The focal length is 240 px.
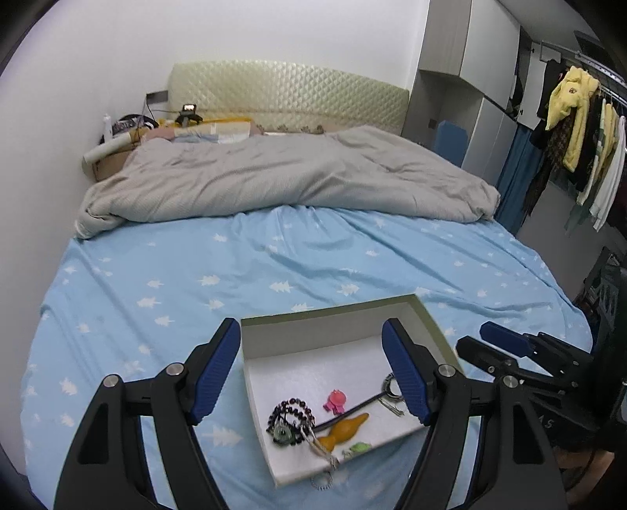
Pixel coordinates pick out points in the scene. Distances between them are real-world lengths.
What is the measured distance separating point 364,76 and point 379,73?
0.140 metres

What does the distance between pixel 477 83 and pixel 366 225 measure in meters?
1.639

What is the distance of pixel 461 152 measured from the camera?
144.7 centimetres

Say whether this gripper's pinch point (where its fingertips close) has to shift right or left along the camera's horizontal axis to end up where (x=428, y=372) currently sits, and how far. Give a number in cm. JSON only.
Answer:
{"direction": "right", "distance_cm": 4.4}

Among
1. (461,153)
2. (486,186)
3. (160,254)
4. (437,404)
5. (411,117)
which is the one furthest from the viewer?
(411,117)

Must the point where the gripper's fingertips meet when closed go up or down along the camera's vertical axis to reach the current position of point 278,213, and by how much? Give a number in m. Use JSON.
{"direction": "up", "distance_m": 0.147}

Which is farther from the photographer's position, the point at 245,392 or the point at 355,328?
the point at 355,328

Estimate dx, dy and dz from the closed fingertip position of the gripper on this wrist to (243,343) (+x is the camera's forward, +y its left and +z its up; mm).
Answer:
(146, 82, -69)

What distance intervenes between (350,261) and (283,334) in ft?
0.881

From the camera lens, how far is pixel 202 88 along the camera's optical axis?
110.8 centimetres

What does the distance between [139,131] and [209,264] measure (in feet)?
3.852

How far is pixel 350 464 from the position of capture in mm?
212

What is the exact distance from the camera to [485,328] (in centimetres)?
16.7

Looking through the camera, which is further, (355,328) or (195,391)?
(355,328)

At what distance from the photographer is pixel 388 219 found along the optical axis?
2.229 ft

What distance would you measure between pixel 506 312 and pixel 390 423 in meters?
0.430

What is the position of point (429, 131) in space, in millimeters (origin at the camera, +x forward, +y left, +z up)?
(1718, -1046, 1114)

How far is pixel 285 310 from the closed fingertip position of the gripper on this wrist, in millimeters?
269

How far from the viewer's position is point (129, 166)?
717 mm

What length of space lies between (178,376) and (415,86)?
84.27 inches

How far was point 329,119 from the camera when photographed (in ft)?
4.819

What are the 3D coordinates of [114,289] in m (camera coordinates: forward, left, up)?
(0.339, 0.367, -0.057)

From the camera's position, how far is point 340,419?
255mm

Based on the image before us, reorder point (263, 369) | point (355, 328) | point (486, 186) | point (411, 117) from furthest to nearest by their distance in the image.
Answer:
1. point (411, 117)
2. point (486, 186)
3. point (355, 328)
4. point (263, 369)

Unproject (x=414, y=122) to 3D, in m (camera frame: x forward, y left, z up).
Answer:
(1.638, -0.866, 1.129)

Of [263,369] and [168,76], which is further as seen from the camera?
[168,76]

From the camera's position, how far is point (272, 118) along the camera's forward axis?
138.1 cm
